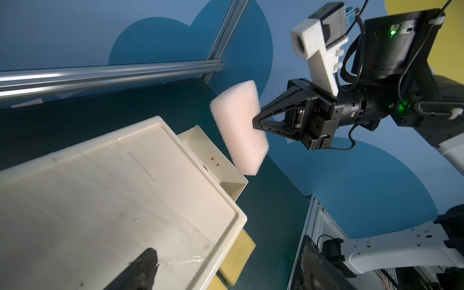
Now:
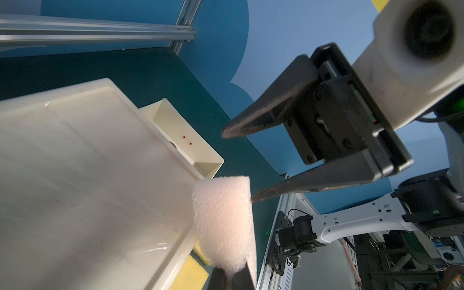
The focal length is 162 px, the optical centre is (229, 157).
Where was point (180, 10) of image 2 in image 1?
[211, 48]
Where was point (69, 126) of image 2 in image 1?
[132, 155]
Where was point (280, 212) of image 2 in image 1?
[305, 236]
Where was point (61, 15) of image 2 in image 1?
[122, 63]
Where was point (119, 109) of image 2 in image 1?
[166, 139]
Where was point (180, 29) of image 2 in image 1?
[211, 63]
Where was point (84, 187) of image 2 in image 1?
[140, 204]
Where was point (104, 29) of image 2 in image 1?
[151, 70]
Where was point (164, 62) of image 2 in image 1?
[196, 91]
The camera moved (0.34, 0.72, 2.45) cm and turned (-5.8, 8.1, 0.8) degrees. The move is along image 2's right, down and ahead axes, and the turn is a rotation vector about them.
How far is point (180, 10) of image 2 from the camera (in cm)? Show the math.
Match in image 1: (211, 48)
Lens distortion: small, but non-square pixels can throw off triangulation
Depth by eye ~ 54.1 cm
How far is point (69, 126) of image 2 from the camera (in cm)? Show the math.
Match in image 1: (132, 155)
Lens distortion: small
With the camera's turn undone = (132, 155) rotated by (5.8, -8.1, -0.8) degrees = (97, 139)
Parallax in x = 97 - 69 = 28 px
Pixels from centre = 97 - 229 = -132 px
Depth = (focal length * move right - pixels from centre * move ahead) / parallax = (162 * 0.34 - (-132) * 2.45) / 28 = (55.08 - (-323.4)) / 28 = 378.48 / 28 = 13.5 cm
